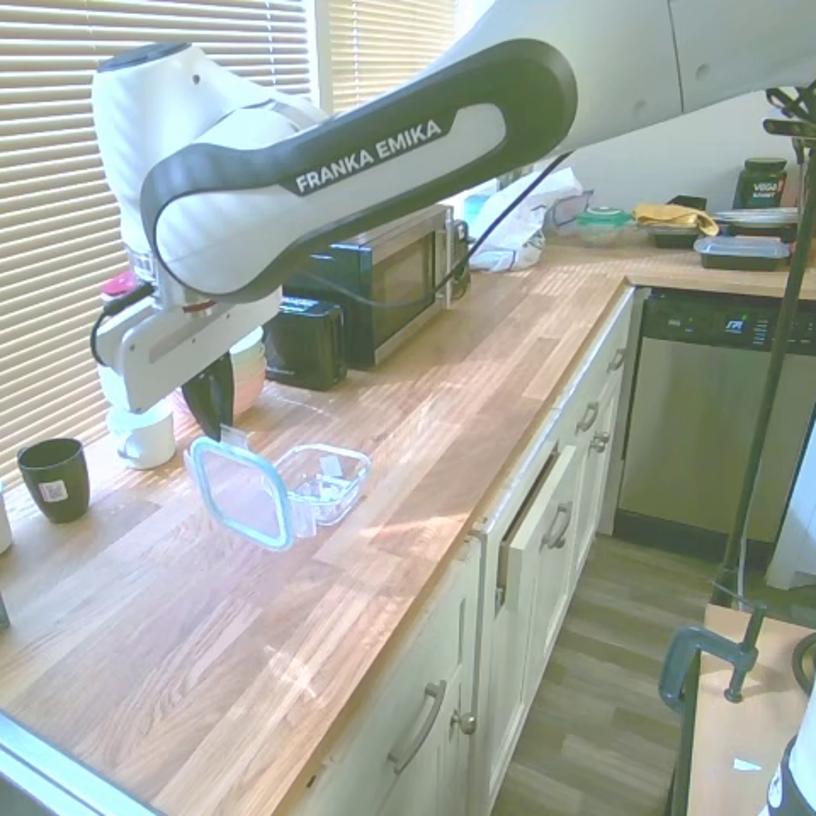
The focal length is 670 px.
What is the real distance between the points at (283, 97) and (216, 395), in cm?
28.1
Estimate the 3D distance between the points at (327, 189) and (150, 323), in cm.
22.4
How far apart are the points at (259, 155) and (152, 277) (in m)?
0.189
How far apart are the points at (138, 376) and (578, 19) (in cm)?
38.5
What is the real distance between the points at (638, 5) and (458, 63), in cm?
8.7
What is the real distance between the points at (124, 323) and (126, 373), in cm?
3.8
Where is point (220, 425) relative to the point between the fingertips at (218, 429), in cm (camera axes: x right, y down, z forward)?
0.5, -0.4, -1.9
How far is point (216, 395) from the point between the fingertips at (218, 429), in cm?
5.3
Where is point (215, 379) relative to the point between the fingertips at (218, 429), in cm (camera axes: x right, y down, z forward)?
0.4, -4.8, -4.4
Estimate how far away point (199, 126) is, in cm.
46.1
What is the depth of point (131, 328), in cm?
51.9
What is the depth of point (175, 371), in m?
0.573
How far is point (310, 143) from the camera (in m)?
0.355
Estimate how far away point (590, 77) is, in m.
0.333
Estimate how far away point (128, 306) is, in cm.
52.3
